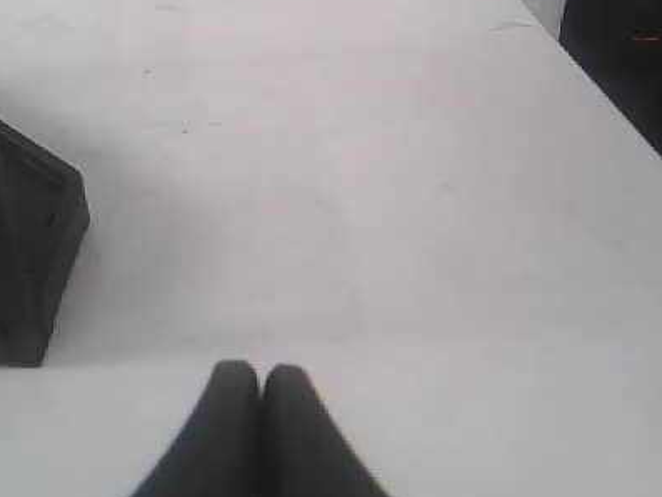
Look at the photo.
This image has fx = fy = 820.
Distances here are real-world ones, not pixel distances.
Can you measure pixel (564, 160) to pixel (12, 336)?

28.5 cm

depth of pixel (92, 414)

31.1 cm

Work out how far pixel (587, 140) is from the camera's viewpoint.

45.1 cm

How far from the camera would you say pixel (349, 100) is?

49.6 cm

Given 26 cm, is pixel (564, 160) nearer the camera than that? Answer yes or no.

No

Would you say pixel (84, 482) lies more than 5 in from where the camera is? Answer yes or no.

Yes

